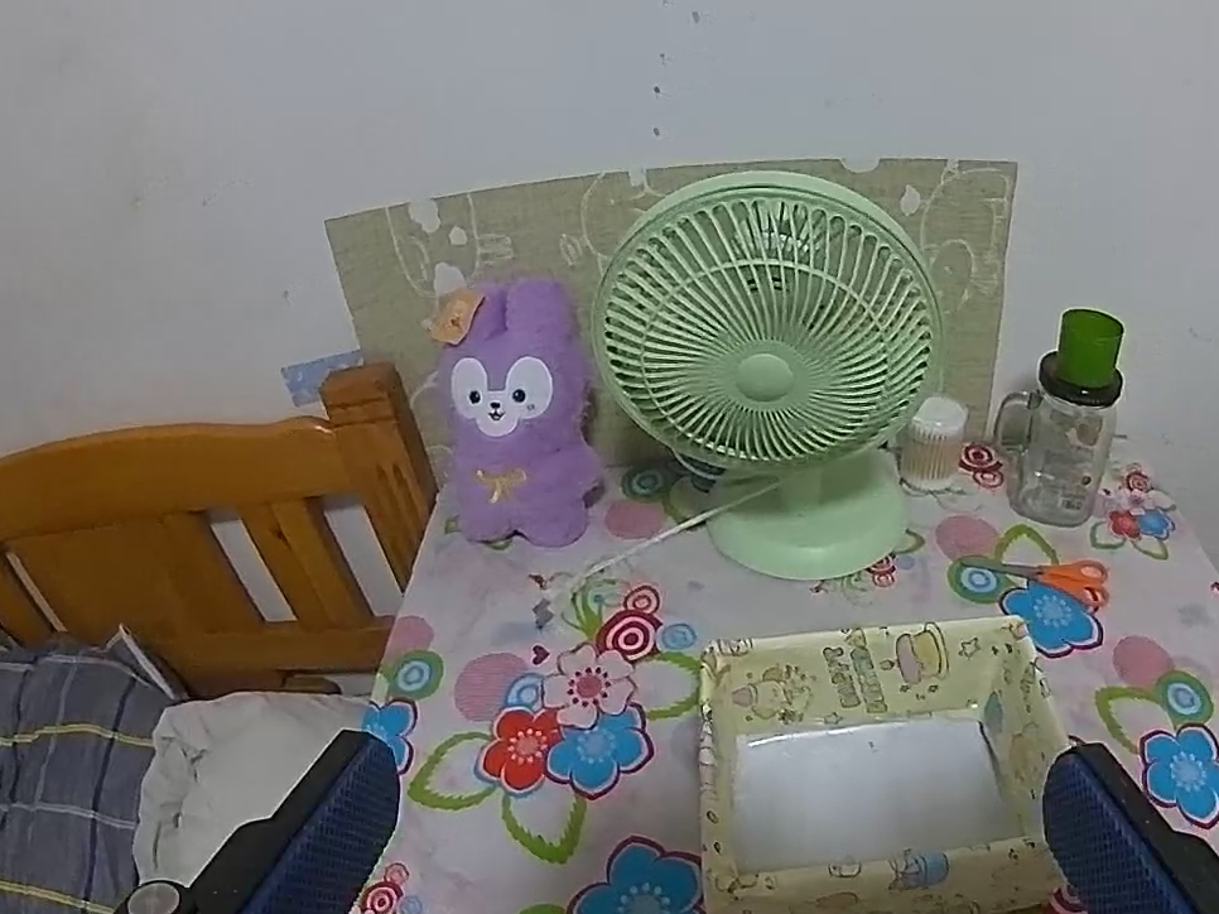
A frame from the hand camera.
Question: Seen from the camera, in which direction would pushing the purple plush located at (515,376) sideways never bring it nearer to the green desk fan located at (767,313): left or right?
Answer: Left.

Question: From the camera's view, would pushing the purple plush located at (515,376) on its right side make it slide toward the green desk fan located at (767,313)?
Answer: No.

